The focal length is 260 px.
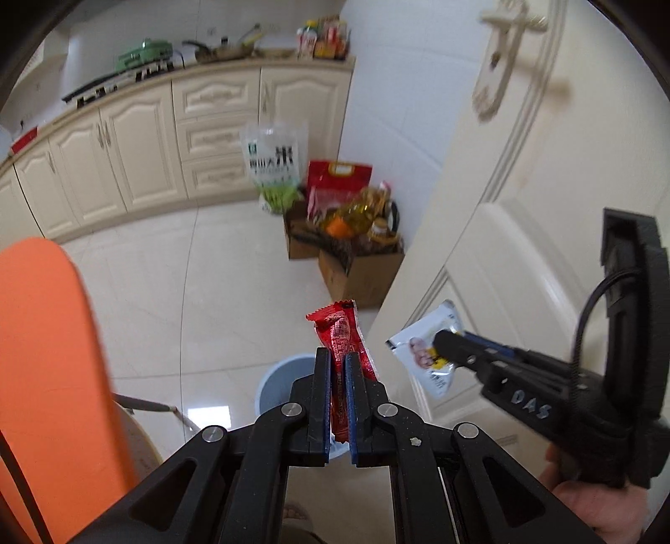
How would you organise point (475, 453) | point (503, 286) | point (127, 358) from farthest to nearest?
point (127, 358) → point (503, 286) → point (475, 453)

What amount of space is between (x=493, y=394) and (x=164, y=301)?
1.173m

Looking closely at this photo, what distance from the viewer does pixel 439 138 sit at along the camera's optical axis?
599mm

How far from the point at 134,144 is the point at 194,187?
44.2 cm

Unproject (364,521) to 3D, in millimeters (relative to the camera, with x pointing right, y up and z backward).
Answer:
(77, -706, -595)

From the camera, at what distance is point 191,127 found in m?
0.961

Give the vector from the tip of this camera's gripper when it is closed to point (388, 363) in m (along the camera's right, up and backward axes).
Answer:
(0.140, -0.167, -0.594)

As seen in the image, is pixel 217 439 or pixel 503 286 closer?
pixel 217 439

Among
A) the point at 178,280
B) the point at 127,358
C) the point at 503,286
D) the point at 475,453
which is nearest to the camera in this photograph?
the point at 475,453

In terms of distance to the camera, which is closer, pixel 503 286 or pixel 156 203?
pixel 503 286

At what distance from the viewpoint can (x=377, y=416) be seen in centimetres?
7.5

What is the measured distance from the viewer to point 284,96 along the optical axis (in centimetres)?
97.2

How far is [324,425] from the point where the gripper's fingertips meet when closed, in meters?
0.057

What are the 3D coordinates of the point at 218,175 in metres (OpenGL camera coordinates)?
(-0.642, 0.617, -1.228)

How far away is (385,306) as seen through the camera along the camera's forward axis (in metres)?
0.752

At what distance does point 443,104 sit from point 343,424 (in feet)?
2.482

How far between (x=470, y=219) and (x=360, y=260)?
19.90 inches

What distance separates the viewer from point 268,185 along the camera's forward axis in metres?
1.252

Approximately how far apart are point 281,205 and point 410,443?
1.393m

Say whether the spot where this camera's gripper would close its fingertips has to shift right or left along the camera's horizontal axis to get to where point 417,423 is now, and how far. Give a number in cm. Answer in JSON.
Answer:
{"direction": "right", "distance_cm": 2.4}

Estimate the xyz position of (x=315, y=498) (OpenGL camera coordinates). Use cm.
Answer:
(-7.1, -62.5, -63.1)

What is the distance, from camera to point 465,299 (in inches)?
15.99

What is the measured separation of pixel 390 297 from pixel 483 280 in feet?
1.196

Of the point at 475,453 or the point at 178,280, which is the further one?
the point at 178,280

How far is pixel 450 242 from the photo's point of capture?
44.2 cm

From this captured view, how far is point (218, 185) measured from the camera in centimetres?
127.3

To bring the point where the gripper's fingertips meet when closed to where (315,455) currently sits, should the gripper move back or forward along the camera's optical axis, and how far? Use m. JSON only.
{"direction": "back", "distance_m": 0.067}
